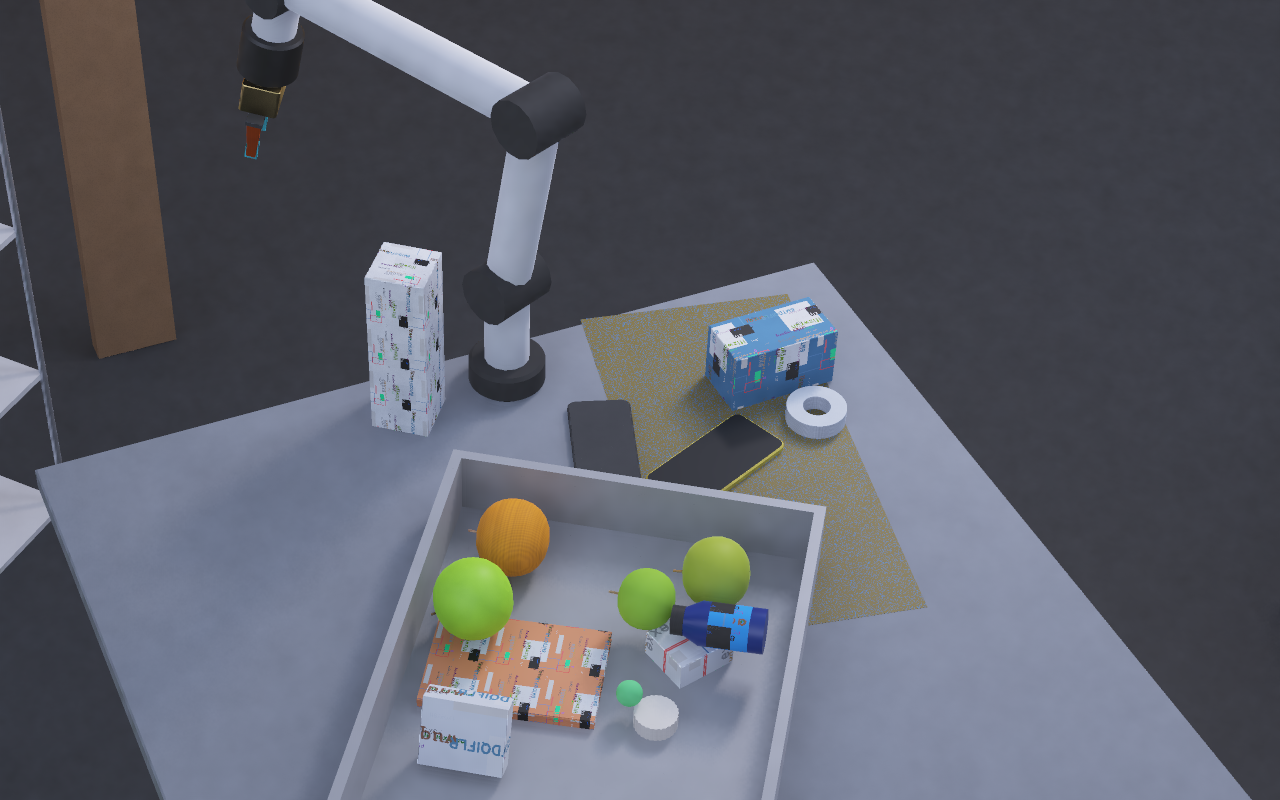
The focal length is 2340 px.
[request] Roughly how far is the phone at [721, 456] from the cap at [655, 718] in the actual scene?
[reply] 0.40 m.
[request] Where along the depth axis is the cap at [655, 718], counting from the camera?
[reply] 2.30 m.
[request] Check whether the surface at [770, 560] lies at a greater depth than the surface at [457, 34].
[reply] No.
[request] Quick one: depth of the surface at [1242, 550]?
[reply] 3.71 m.
[request] Which one is more distant from the lens: the surface at [878, 329] or the surface at [394, 364]?
[reply] The surface at [878, 329].
[request] What is the distance between the camera and the phone at [721, 456]?
[reply] 2.60 m.
[request] What's the distance from my viewpoint to the surface at [619, 137]?
[reply] 4.48 m.
